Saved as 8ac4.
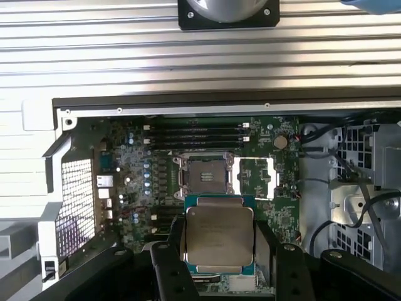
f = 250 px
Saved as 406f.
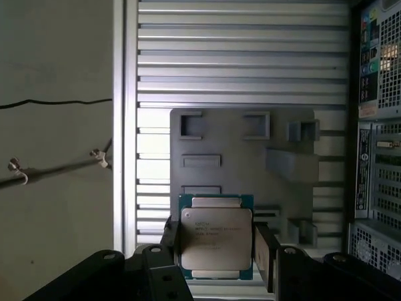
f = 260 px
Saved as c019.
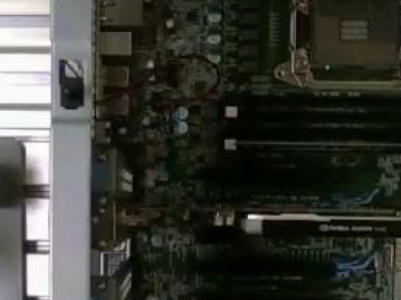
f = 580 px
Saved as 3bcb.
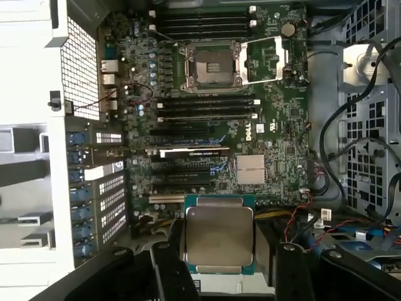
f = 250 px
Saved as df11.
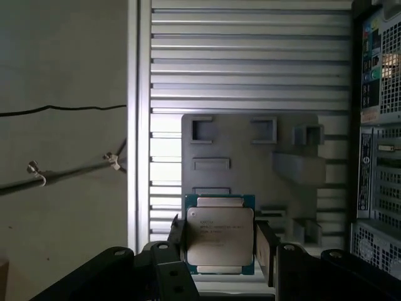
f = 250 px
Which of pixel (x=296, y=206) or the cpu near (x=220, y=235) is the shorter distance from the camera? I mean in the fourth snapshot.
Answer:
The cpu near (x=220, y=235)
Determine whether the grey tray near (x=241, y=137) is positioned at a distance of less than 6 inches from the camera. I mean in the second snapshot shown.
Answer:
No
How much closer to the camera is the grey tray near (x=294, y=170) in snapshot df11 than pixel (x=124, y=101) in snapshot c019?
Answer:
4.0 inches
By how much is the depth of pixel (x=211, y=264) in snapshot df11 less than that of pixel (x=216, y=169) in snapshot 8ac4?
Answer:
8.8 inches
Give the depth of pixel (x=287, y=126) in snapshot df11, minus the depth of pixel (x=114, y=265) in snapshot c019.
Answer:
4.4 inches
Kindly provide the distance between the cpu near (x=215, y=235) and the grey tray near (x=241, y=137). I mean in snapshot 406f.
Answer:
10.1 inches
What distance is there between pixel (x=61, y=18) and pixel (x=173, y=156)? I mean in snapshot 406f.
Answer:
46.7 inches
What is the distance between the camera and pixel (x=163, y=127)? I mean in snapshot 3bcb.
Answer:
15.0 inches
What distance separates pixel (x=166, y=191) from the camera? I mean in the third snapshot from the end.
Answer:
15.1 inches
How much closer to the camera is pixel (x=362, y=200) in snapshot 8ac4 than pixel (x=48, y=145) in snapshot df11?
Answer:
36.8 inches
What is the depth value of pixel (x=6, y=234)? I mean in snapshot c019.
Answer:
15.4 inches
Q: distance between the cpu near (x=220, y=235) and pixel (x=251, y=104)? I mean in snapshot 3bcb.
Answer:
10.1 inches
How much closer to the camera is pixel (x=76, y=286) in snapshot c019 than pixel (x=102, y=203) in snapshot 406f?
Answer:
39.9 inches
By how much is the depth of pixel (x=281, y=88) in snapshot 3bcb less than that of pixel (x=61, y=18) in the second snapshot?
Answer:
32.5 inches
